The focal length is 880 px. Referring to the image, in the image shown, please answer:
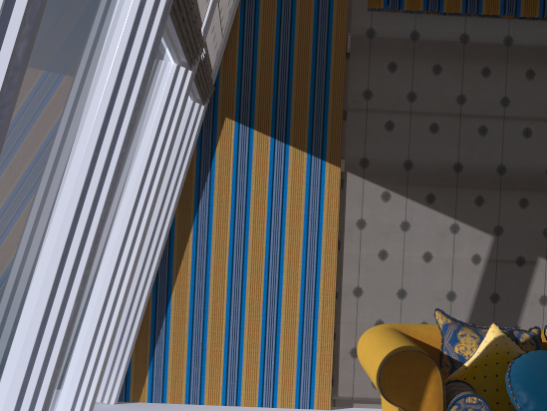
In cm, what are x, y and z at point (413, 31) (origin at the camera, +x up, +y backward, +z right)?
(121, -621, 98)

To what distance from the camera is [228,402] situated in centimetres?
610

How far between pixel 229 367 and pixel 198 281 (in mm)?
633

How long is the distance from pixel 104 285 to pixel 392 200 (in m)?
2.40

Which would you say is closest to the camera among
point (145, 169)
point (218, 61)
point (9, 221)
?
point (145, 169)

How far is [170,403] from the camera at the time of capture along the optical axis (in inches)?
240

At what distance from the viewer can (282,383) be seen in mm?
6114

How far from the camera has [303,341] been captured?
6.12m

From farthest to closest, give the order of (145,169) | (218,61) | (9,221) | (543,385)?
(9,221)
(218,61)
(145,169)
(543,385)

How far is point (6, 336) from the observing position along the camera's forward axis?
21.2 m

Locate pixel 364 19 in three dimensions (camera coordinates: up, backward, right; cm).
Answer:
(129, -620, 63)

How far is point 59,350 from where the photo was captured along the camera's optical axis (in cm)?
307

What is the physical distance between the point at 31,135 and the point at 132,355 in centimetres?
1690

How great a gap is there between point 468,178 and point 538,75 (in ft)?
2.86

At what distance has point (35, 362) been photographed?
3058 mm

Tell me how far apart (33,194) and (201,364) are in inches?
655

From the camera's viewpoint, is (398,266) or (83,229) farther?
(398,266)

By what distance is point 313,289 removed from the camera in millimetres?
6130

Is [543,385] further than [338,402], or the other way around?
[338,402]

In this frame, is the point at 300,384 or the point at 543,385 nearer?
the point at 543,385

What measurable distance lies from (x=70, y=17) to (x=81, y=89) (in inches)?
74.3

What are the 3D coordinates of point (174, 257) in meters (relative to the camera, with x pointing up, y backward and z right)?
(-0.36, -6.10, -0.68)

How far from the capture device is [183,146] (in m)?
6.01
